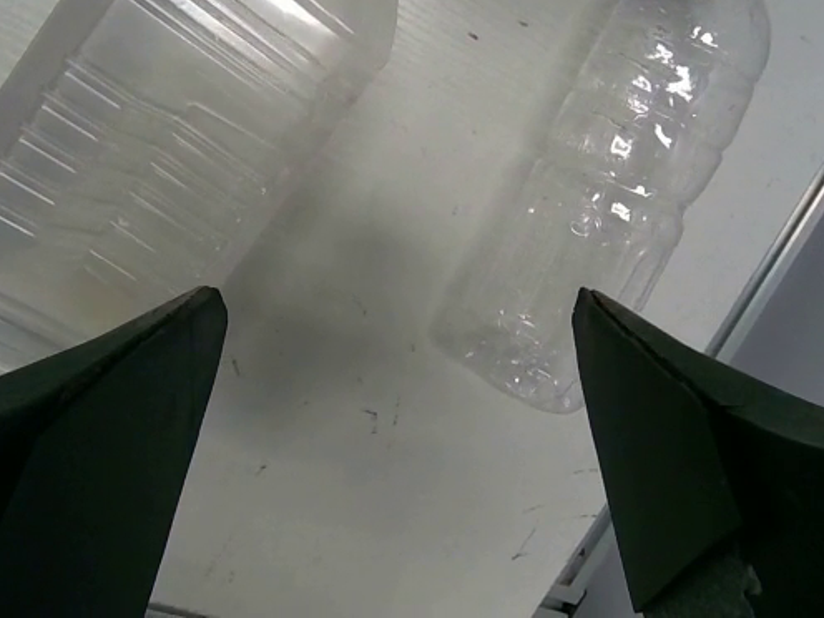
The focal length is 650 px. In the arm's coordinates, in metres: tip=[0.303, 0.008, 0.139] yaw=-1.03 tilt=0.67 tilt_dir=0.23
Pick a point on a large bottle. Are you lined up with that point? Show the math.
Large bottle: pixel (161, 103)
Spot straight below the gripper: (338, 191)
Error right in the picture ≈ -0.055 m
Error up in the picture ≈ 0.041 m
Picture right, in the arm's axes = (cos(yaw), sin(yaw)) = (cos(-1.03), sin(-1.03)) = (0.515, -0.857)
Picture up, in the arm's axes = (-sin(yaw), cos(yaw)) = (0.857, 0.515)
Move = error right × picture right + error up × picture up = -0.055 × (0.515, -0.857) + 0.041 × (0.857, 0.515) = (0.007, 0.068) m
Target = tip + move = (0.303, 0.008) + (0.007, 0.068) = (0.310, 0.076) m
Distance to move = √(0.007² + 0.068²) = 0.068 m
Lined up (within 0.02 m)? 0.068 ≥ 0.02, so no
